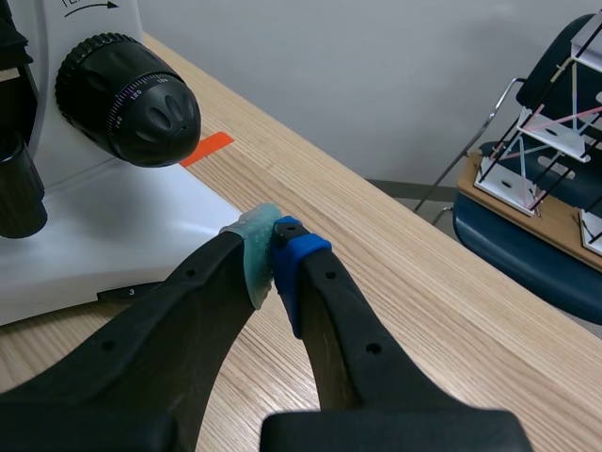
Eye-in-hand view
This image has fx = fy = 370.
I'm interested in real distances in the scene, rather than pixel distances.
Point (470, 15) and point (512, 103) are 29.5 cm apart.
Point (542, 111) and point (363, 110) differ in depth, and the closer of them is point (542, 111).
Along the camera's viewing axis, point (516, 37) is 99.6 cm out.
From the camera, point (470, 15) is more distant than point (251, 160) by 58.9 cm.
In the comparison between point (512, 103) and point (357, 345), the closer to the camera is point (357, 345).
